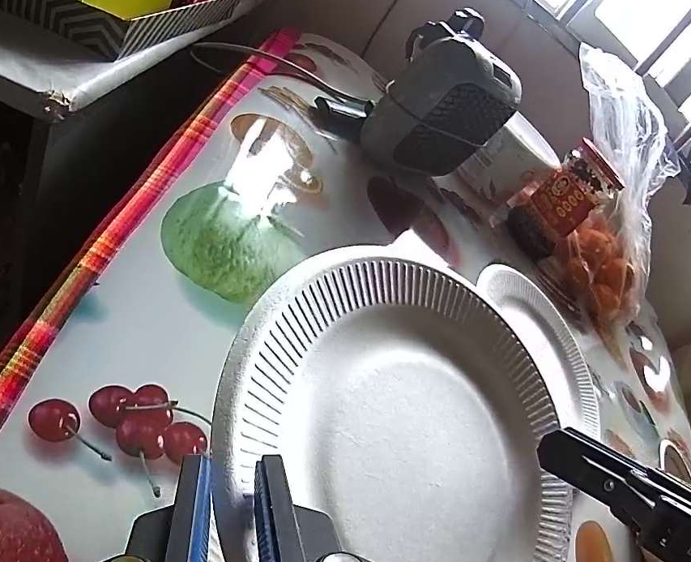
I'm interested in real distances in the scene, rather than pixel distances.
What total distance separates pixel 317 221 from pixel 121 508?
0.706ft

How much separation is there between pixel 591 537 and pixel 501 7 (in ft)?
2.147

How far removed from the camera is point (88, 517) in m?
0.139

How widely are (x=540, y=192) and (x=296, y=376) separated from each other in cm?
43.4

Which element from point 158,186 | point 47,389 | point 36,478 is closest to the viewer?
point 36,478

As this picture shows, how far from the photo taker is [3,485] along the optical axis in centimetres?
12.8

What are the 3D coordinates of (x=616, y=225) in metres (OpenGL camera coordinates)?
(0.331, 0.074, -0.538)

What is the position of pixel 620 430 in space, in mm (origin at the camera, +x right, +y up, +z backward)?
(288, -135, -436)

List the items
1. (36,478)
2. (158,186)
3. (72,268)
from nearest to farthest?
1. (36,478)
2. (72,268)
3. (158,186)

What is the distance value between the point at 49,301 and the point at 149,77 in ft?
1.077

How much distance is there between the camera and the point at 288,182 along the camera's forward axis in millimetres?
326

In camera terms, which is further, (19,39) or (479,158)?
(479,158)

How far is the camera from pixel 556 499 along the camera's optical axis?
19.0cm

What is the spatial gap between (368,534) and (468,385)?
8.3cm

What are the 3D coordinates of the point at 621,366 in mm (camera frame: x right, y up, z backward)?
(342, -89, -534)

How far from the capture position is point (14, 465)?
0.440ft

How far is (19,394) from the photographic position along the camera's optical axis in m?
0.150

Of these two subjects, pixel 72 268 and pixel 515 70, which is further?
pixel 515 70

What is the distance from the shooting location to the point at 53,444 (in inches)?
5.77

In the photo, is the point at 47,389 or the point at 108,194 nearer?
the point at 47,389

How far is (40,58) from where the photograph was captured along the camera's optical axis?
28.4 centimetres

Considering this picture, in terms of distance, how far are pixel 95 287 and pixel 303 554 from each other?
0.163 meters

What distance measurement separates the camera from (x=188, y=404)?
0.190 meters
